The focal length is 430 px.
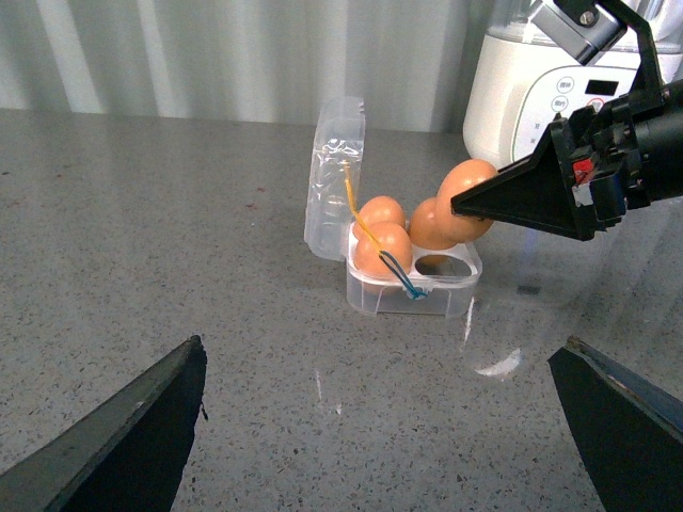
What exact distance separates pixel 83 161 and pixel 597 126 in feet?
1.92

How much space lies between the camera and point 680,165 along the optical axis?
0.635 feet

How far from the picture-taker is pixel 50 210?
0.44 metres

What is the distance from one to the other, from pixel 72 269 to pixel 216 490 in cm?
24.4

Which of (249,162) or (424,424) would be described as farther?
(249,162)

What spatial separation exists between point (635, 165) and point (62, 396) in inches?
12.96

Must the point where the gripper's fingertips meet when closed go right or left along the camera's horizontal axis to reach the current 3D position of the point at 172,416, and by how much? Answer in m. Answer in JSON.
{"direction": "left", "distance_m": 0.042}

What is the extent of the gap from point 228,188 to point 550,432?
412mm

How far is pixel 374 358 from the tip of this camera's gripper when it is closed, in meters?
0.19

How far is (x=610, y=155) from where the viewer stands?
0.676 feet

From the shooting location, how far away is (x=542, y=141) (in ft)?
0.76

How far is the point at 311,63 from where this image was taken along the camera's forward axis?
2.313ft

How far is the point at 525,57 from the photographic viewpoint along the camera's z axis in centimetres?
45.7

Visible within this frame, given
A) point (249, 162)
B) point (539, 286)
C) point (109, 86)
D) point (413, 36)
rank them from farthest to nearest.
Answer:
point (109, 86), point (413, 36), point (249, 162), point (539, 286)

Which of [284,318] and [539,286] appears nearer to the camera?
[284,318]

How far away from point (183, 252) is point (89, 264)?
76 millimetres

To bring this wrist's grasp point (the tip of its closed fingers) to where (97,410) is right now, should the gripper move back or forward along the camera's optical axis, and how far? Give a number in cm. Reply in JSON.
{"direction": "back", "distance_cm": 2.8}

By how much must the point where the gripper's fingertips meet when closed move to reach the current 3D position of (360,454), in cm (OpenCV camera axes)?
(0.1, 8.0, 12.3)

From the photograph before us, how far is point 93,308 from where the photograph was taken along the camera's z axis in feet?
1.02

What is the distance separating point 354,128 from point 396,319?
140 millimetres

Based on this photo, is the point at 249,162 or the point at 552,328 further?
the point at 249,162

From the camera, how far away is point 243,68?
2.339 feet

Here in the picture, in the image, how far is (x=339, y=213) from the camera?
295 millimetres

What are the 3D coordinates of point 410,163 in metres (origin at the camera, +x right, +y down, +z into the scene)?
(0.100, -0.142, 0.614)

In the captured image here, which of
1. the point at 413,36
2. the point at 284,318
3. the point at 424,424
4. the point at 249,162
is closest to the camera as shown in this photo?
the point at 424,424

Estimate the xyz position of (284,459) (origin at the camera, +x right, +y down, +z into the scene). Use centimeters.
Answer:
(-2.9, 10.2, 22.0)

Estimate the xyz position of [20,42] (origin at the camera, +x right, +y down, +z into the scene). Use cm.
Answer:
(-53.0, -36.6, 70.1)
